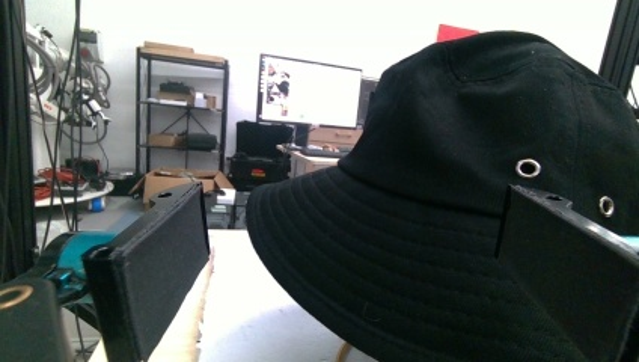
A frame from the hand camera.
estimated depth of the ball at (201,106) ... not visible
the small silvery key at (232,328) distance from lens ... small silvery key not visible
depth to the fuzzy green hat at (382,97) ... not in view
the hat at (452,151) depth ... 15 centimeters
